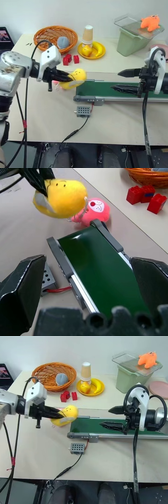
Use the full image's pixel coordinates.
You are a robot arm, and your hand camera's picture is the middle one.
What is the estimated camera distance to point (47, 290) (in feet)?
0.82

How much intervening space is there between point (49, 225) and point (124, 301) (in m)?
0.27

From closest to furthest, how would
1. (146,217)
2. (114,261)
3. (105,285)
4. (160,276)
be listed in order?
(160,276)
(105,285)
(114,261)
(146,217)

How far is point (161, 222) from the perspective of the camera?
1.209ft

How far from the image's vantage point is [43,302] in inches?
9.97

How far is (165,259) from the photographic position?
30.4cm

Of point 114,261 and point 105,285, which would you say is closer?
point 105,285

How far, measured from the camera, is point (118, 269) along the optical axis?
22.0 centimetres

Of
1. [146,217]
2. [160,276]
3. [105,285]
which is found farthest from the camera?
[146,217]

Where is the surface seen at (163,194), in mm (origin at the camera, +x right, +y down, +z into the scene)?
(246, -179, 435)

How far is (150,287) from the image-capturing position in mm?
80

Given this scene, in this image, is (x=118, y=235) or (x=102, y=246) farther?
(x=118, y=235)

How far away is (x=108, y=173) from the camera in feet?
1.73

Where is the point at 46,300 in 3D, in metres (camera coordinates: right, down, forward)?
(-0.069, 0.091, 0.255)

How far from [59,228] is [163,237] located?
0.26 m

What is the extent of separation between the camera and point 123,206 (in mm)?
410

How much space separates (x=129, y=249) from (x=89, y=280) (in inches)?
6.20

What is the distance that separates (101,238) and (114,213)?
16.9 cm

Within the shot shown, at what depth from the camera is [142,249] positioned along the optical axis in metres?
0.32

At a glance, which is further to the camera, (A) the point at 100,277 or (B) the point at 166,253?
(B) the point at 166,253

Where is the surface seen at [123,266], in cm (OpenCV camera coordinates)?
(6.3, 2.3, 22.3)

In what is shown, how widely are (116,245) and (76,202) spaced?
99 millimetres

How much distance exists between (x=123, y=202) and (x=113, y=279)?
0.29m
